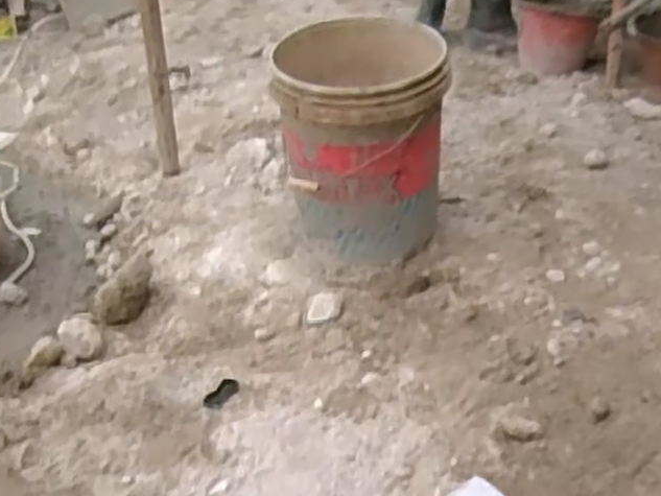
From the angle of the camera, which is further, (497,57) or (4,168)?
(497,57)

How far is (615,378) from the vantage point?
116.4 centimetres

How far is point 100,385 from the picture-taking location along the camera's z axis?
1233mm

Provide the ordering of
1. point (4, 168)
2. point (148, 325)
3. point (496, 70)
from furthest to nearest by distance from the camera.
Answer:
point (496, 70), point (4, 168), point (148, 325)

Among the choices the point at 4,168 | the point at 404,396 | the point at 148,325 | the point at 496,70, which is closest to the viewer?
the point at 404,396

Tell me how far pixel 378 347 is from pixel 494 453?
0.973 ft

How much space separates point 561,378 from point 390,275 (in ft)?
1.339

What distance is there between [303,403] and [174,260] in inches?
21.31

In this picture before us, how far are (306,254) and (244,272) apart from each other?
12.0cm

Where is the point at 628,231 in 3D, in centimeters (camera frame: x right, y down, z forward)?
(56.6, -3.2, 152.4)

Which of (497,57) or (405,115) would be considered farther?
(497,57)

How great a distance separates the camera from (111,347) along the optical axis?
141.6cm

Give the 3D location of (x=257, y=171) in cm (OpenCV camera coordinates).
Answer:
(-16.5, -17.4, 189.0)

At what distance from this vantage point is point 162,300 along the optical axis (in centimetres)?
149.6

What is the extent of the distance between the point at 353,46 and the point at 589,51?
110.9 centimetres

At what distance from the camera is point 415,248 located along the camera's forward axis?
1.516 metres

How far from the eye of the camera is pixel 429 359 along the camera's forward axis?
48.92 inches

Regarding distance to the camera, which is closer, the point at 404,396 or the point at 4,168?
the point at 404,396

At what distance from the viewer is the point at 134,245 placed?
1711 millimetres

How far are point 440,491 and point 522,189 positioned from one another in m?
0.858

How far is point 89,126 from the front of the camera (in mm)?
2284

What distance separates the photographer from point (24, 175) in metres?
2.104

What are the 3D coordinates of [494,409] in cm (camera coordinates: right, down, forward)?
(22.5, 22.2, 111.7)
